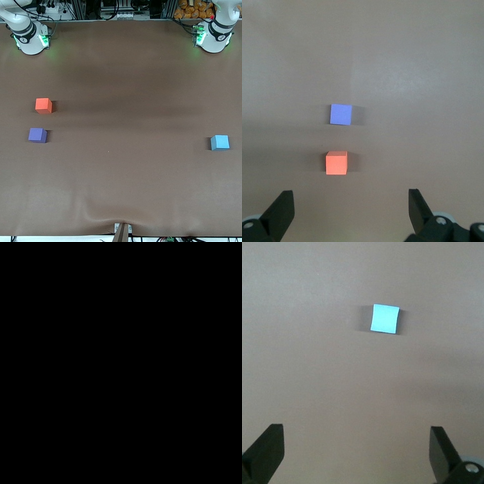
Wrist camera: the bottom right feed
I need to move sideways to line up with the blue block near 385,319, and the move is 38 mm to the right.
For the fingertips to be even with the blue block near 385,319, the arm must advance 424 mm.
